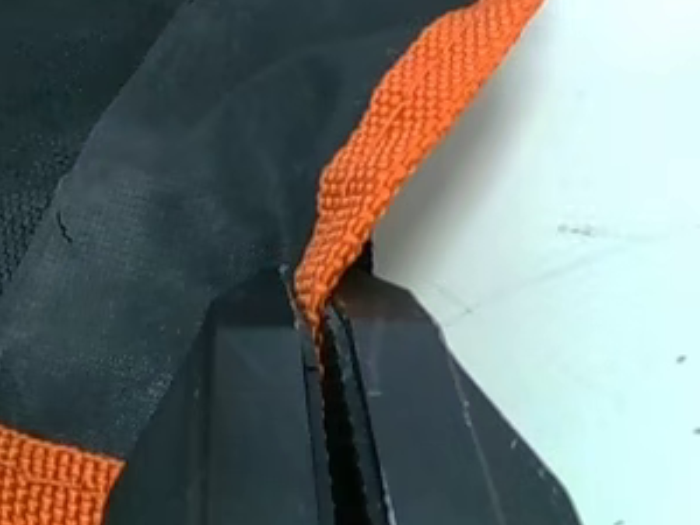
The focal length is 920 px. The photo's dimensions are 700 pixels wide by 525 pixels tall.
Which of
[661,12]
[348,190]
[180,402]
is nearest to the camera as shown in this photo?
[180,402]

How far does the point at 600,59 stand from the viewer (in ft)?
0.449

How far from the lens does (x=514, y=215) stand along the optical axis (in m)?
0.123

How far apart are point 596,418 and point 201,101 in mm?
64

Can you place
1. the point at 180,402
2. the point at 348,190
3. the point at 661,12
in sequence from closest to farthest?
1. the point at 180,402
2. the point at 348,190
3. the point at 661,12

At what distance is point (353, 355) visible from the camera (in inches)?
3.10

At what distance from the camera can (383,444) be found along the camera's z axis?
0.069 meters

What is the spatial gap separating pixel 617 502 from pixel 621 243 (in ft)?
0.109

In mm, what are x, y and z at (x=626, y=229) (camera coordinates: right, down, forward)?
(34, -4, 121)

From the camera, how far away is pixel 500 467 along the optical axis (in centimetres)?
7.0

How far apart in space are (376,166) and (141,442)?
47 mm

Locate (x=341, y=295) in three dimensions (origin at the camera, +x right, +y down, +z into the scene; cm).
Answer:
(-0.1, 0.3, 9.2)

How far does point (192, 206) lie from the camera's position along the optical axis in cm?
11.3

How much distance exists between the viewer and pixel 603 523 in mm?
102

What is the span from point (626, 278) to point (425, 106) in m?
0.033

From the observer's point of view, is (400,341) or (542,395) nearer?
(400,341)

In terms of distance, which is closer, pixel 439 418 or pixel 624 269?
pixel 439 418

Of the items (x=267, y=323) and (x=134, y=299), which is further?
(x=134, y=299)

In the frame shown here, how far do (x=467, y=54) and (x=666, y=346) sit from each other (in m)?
0.041

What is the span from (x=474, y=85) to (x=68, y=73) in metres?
0.061

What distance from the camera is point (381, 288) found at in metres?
0.094

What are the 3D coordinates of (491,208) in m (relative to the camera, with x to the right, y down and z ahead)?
(0.018, -0.007, 0.124)

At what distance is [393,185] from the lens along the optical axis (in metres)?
0.103
